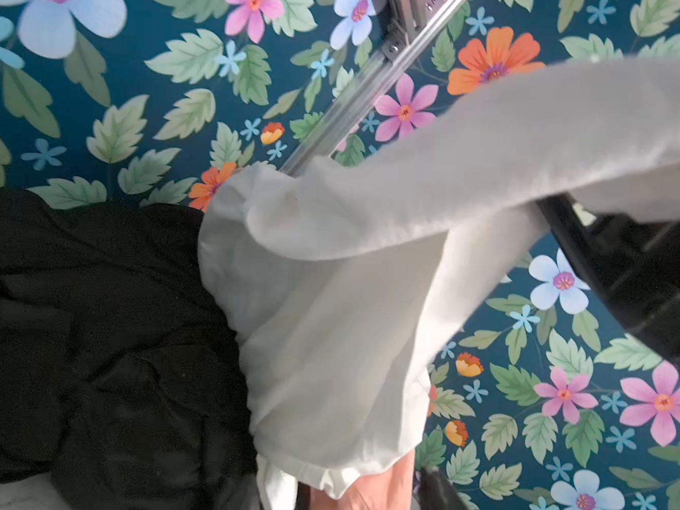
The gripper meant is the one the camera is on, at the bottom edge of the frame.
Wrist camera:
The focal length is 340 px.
For the fingers to line up with the black garment located at (56, 353), the hand should shift 174 millimetres left.
